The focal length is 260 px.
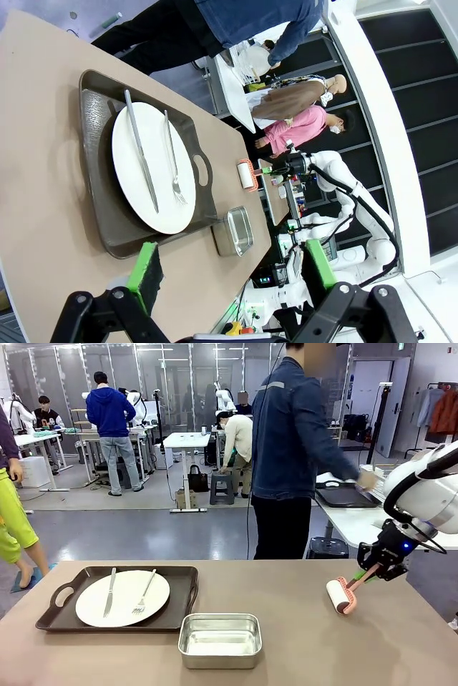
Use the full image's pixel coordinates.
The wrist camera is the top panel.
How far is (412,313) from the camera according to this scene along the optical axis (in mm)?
2563

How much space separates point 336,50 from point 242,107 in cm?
400.3

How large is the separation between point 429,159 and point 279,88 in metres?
3.496

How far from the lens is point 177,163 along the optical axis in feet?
1.825

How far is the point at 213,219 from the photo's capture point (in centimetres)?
64.7

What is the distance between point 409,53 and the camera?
372.1 cm

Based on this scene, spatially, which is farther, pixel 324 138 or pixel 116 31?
pixel 324 138

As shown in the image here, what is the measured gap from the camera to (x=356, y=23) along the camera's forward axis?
411.9cm

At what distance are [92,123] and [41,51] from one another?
14.2 centimetres

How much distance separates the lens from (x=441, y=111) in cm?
350.6

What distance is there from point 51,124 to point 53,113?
0.017 metres

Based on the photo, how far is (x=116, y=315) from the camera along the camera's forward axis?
0.277 feet

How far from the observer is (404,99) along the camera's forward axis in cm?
382.3

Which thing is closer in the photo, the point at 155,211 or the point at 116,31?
the point at 155,211

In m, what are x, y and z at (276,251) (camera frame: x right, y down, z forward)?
(0.406, 0.648, 2.137)

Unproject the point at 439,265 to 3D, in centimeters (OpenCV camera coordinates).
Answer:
(374.1, 160.9, 330.1)

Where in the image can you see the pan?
[237,230]
